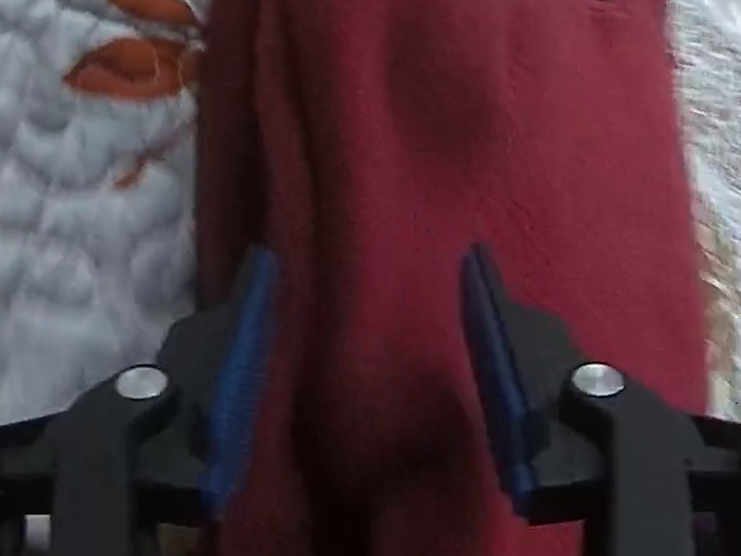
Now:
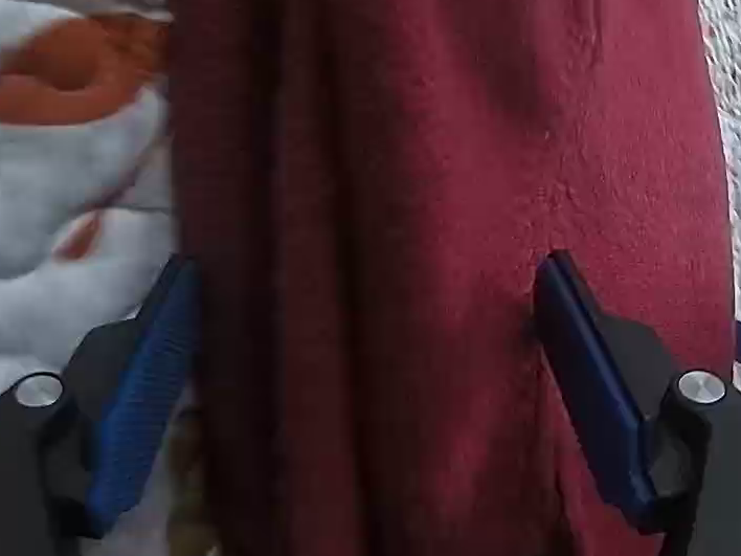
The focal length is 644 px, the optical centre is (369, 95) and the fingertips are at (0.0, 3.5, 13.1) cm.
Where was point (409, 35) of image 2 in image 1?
[357, 72]
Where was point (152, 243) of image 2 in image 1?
[177, 194]
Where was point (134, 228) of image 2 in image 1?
[165, 181]
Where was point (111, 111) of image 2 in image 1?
[159, 97]
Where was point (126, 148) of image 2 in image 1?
[165, 124]
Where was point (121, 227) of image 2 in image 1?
[156, 177]
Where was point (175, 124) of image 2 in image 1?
[200, 118]
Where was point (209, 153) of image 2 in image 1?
[222, 143]
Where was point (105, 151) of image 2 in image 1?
[151, 124]
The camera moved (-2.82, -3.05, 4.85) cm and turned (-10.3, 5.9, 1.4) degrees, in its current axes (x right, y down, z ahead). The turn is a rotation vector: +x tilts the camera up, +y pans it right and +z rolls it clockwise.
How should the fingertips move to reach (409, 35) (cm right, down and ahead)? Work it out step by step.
Match in image 1: (357, 72)
Lens distortion: small
Without the rotation = (357, 72) rotated by (10.3, -5.9, -1.4) degrees = (287, -46)
Shift in x = 287 - 409 = -122 px
Pixels from centre = 287 - 369 = -82 px
Depth = (focal length · move right - pixels from centre · move ahead) / shift = (644 · (-2.82) - (-82) · 4.85) / (-122) = (-1816.08 - (-397.7)) / (-122) = -1418.38 / (-122) = 11.6 cm
Right of the camera = (x - centre x) · depth / focal length = (409 - 369) · 11.6 / 644 = 0.7 cm
Down from the camera = (y - centre y) · depth / focal length = (35 - 95) · 11.6 / 644 = -1.1 cm
Offset = (right, down, depth) - fingertips = (0.7, -1.1, 11.6) - (0.0, 3.5, 13.1) = (0.7, -4.6, -1.5) cm
If I closed now, would that point be between the fingertips? no
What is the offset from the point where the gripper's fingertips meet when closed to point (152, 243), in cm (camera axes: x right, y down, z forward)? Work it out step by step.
Match in image 1: (177, 194)
Lens distortion: noticeable, but triangulation still works here
Without the rotation = (177, 194) rotated by (10.3, -5.9, -1.4) degrees = (106, 84)
Shift in y = 84 - 243 = -159 px
Pixels from centre = 84 - 95 = -11 px
Depth = (focal length · move down - pixels from centre · move ahead) / shift = (644 · (-3.05) - (-11) · 4.85) / (-159) = (-1964.2 - (-53.35)) / (-159) = -1910.85 / (-159) = 12.0 cm
Right of the camera ≈ -4.3 cm
Down from the camera ≈ 2.9 cm
Offset = (right, down, depth) - fingertips = (-4.3, 2.9, 12.0) - (0.0, 3.5, 13.1) = (-4.3, -0.6, -1.1) cm
If I closed now, would that point be between the fingertips? maybe
